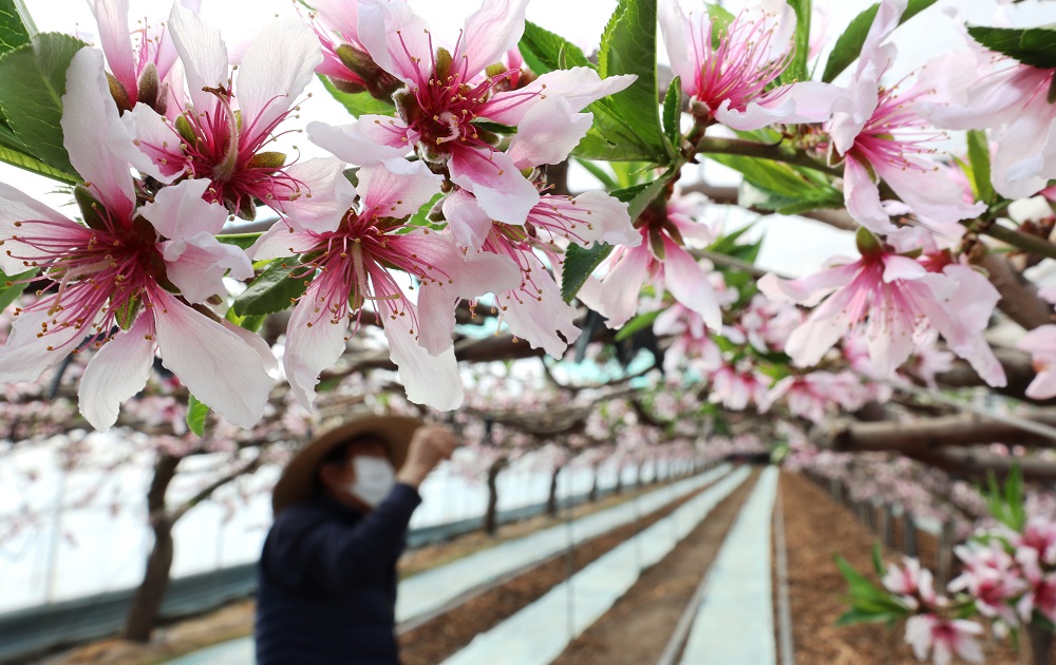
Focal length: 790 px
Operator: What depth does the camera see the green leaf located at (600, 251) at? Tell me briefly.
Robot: 12.6 centimeters, roughly.
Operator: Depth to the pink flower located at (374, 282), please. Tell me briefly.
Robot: Maybe 13.5 centimeters.
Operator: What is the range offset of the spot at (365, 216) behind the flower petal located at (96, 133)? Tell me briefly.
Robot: Roughly 2.4 centimeters farther from the camera.
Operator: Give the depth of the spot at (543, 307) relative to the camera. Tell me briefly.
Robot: Estimated at 13.5 centimeters.
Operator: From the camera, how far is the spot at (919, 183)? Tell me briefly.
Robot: Depth: 15.1 centimeters.
